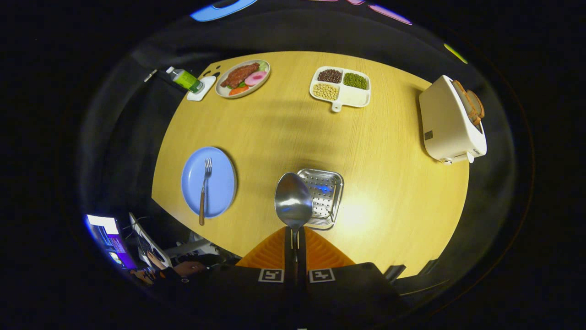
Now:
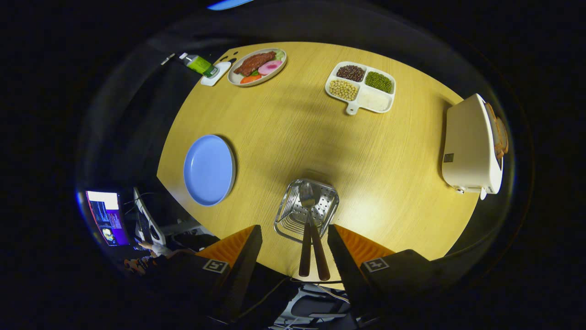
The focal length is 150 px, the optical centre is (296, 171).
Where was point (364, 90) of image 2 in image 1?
[343, 89]
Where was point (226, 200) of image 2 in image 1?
[230, 209]
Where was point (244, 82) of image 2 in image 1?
[233, 94]
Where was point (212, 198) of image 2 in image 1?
[215, 209]
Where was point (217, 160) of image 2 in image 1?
[216, 170]
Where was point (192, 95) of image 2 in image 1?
[179, 111]
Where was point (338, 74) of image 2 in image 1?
[319, 78]
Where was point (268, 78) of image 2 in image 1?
[255, 88]
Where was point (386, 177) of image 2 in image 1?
[378, 162]
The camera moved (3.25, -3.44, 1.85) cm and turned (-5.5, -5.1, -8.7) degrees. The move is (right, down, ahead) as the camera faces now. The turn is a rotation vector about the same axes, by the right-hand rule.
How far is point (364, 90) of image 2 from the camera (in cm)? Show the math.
Same point in image 1: (343, 89)
Lens distortion: too large to triangulate
Depth ≈ 26.7 cm
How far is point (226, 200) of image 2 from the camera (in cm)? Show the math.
Same point in image 1: (230, 209)
Lens distortion: too large to triangulate
Depth ≈ 35.3 cm
